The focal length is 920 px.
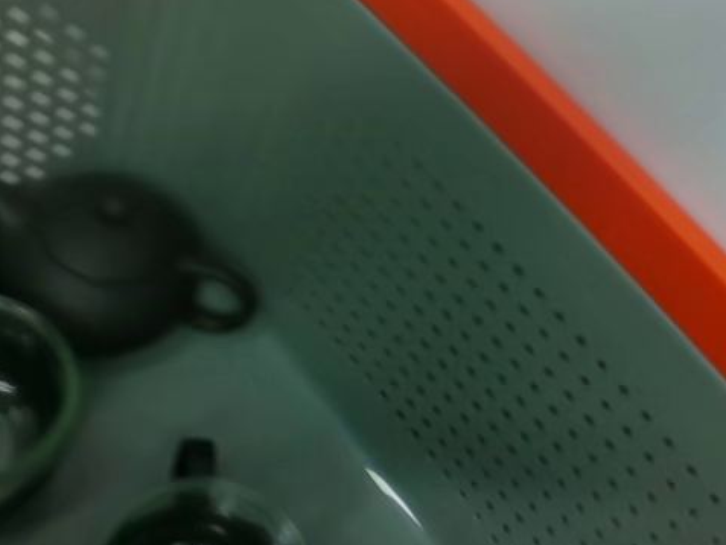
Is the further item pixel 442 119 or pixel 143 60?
pixel 143 60

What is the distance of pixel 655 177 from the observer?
265 millimetres

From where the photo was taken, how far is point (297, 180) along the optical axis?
0.36 meters

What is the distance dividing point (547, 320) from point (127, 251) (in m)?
0.17

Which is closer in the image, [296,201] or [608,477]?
[608,477]

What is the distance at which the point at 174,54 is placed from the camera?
0.36m

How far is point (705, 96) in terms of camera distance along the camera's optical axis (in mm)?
251

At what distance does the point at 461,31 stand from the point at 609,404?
12.5cm

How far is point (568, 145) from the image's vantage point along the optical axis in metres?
0.27

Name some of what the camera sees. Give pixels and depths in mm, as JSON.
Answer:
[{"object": "small dark teapot", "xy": [104, 256], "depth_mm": 359}]

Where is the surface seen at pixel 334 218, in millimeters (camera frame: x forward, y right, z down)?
(355, -11, -21)

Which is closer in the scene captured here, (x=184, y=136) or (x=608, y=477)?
(x=608, y=477)

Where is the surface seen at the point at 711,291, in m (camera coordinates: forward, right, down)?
(0.252, 0.096, 0.005)

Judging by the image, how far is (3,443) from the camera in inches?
13.66

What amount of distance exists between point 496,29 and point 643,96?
50mm

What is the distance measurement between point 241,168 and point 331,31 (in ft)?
0.29

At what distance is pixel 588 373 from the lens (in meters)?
0.29

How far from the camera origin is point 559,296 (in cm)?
28.9
